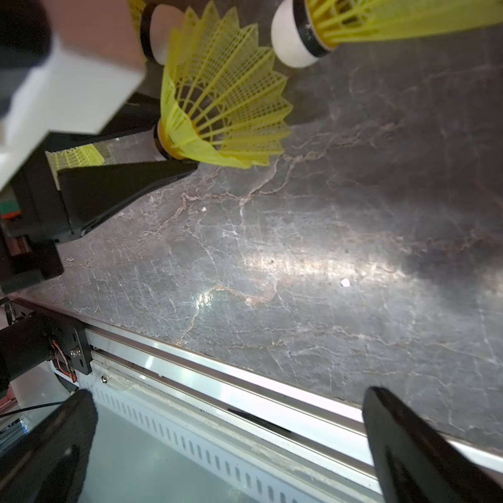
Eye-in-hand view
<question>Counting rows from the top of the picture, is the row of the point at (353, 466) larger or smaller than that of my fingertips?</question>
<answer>larger</answer>
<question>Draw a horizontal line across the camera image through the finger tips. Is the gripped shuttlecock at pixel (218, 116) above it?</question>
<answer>yes</answer>
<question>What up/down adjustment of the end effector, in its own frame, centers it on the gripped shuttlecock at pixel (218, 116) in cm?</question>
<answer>up: 7.9</answer>
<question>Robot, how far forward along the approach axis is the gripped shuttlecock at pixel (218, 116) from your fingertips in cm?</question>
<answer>8.3</answer>
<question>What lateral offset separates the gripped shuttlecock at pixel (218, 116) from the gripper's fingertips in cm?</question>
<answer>left: 0.6</answer>
